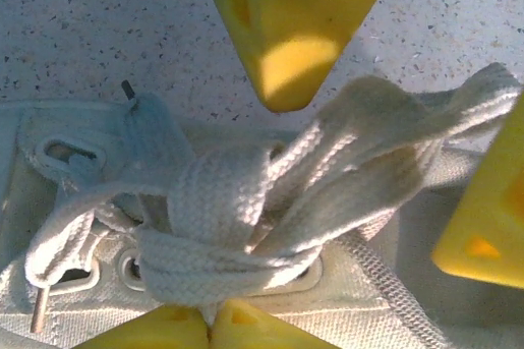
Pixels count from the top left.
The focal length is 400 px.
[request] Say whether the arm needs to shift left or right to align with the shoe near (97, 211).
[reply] left
